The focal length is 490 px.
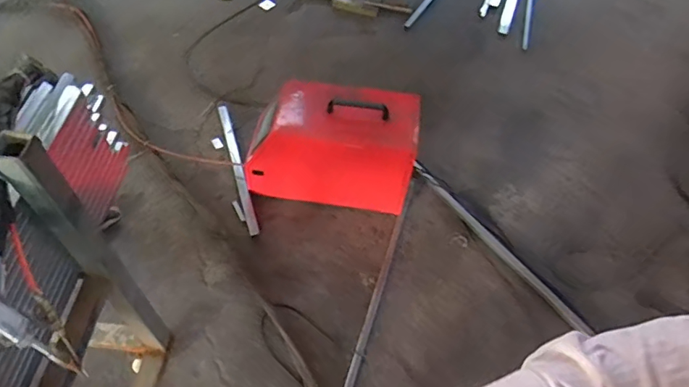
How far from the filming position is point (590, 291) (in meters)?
1.840

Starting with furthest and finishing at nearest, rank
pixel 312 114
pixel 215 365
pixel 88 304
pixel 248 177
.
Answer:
1. pixel 248 177
2. pixel 312 114
3. pixel 215 365
4. pixel 88 304

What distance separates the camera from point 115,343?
1.302 m

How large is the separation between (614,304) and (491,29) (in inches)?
52.11

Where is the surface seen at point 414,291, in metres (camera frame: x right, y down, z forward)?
(0.225, 0.320, 1.635)

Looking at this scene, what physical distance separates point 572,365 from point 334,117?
1.245 m

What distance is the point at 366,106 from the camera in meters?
1.580

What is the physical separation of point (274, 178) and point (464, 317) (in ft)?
2.577

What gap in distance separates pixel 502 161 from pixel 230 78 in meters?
1.224

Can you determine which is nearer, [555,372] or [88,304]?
[555,372]

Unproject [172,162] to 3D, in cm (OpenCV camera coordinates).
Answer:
(-65.2, -11.6, 182.7)

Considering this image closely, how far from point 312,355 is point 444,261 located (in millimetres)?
557

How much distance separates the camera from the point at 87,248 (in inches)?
34.13

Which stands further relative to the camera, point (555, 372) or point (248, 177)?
point (248, 177)

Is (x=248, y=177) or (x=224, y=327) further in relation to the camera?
(x=248, y=177)

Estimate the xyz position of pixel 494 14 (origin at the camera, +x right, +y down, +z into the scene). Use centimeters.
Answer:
(73.8, -88.4, 248.1)

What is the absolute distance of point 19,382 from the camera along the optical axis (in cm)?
74.1

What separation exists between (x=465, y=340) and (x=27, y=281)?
1.244m

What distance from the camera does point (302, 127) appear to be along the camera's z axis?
164.0cm

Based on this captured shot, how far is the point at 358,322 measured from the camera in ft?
5.088

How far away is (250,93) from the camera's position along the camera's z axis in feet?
7.299

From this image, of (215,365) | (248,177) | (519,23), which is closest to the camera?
(215,365)

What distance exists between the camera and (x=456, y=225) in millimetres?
1776
